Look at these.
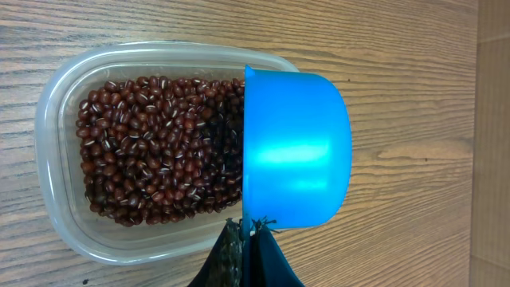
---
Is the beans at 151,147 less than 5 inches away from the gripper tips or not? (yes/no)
Yes.
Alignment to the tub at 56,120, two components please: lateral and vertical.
Left 3.5 inches and up 1.2 inches.
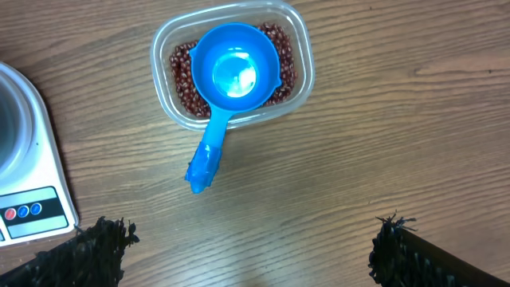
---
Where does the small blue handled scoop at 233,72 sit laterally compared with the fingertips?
Left 0.9 inches.
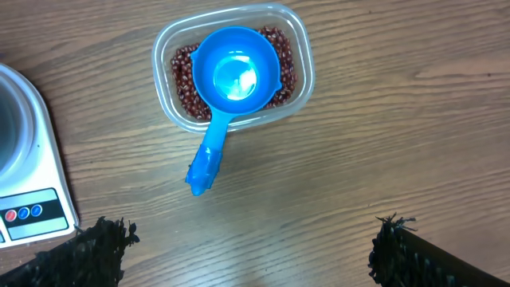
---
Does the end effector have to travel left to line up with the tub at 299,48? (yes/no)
No.
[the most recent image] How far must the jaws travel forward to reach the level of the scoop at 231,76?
About 9.1 inches.
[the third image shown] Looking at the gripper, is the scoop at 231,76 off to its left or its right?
Left.
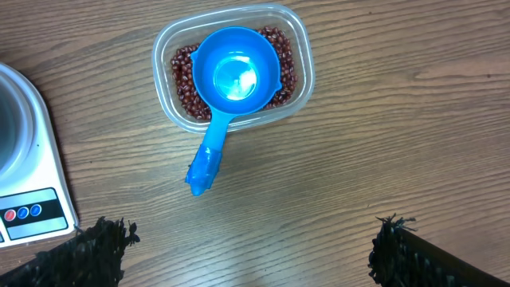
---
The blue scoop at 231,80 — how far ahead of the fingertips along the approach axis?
About 9.0 inches.
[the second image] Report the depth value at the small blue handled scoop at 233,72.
About 11.6 inches.
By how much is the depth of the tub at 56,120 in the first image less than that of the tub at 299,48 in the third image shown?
6.1 inches.
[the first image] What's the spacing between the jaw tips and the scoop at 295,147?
About 1.5 inches.
